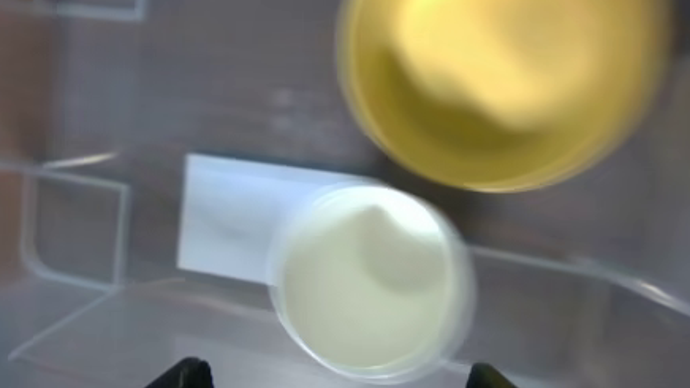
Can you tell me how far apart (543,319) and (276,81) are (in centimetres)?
19.9

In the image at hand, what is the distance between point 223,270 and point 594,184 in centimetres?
21.5

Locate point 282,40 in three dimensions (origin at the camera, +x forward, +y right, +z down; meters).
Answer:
(0.294, -0.036, -0.087)

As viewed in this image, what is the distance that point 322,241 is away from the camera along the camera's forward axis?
29.9cm

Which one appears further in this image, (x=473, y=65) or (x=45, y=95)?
(x=45, y=95)

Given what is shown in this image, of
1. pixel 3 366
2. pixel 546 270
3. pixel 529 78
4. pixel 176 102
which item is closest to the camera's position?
pixel 529 78

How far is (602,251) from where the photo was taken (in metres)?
0.270

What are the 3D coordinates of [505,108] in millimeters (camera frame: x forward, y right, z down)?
(257, 79, -42)

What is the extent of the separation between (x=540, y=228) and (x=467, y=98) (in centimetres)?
8.0

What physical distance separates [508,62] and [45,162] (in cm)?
29.2

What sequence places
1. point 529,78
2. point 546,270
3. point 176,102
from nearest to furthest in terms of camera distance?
point 529,78, point 546,270, point 176,102

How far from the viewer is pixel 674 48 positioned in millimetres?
257

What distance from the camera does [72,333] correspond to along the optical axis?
341 millimetres

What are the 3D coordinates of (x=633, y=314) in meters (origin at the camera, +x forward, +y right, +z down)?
(0.269, 0.152, 0.063)

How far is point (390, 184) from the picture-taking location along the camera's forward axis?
0.289 meters

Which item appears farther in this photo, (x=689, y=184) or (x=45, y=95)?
(x=45, y=95)

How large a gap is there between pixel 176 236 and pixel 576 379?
24.7 centimetres

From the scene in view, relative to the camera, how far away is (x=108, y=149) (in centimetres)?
32.3

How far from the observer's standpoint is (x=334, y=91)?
290mm

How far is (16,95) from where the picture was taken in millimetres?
333

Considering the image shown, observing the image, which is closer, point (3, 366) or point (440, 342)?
point (440, 342)

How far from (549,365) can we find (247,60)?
0.241 meters

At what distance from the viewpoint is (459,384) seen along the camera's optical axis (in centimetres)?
29.0
